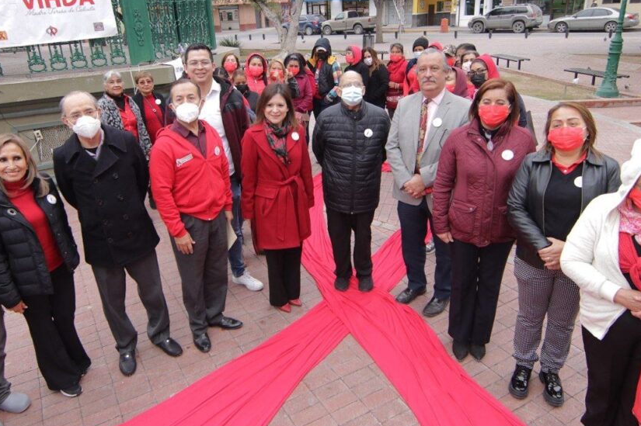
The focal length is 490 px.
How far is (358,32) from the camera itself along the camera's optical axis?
34.0 metres

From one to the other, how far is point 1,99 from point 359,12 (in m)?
34.1

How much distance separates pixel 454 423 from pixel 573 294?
3.36ft

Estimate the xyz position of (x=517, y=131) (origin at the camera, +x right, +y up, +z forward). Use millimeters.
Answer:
(1183, 491, 2983)

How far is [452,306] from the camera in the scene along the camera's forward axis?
3490 mm

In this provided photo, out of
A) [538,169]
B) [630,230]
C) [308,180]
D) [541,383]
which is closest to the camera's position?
[630,230]

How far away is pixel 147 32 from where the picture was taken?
22.1 feet

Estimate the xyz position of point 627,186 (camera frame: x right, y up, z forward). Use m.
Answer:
(1.35, 0.12, 2.22)

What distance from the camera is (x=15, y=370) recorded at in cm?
355

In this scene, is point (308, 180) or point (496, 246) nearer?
point (496, 246)

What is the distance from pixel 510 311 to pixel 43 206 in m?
3.51

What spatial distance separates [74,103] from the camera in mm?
2936

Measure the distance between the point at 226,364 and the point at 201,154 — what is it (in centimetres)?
149

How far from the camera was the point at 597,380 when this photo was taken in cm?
259

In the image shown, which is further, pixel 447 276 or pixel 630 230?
pixel 447 276

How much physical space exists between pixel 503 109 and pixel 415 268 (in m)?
1.70

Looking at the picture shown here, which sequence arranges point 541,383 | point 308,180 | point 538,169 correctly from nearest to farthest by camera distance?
point 538,169 < point 541,383 < point 308,180

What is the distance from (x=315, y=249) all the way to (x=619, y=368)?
315 centimetres

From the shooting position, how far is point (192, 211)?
10.8ft

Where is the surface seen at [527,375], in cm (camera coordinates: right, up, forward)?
(131, -103, 320)

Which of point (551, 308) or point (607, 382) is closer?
point (607, 382)

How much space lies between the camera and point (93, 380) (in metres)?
3.43

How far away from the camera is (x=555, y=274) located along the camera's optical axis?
2.90 meters
